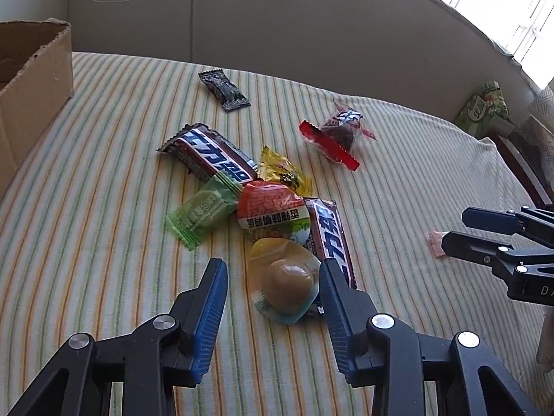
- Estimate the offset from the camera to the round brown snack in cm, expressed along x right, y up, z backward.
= (0.6, -4.6, -13.6)
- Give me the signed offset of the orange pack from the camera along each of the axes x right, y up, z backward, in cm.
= (0.0, -0.9, -16.0)
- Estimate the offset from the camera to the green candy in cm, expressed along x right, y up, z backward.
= (-4.0, -1.1, -16.2)
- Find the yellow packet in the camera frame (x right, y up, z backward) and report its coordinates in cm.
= (0.7, 1.3, -19.2)
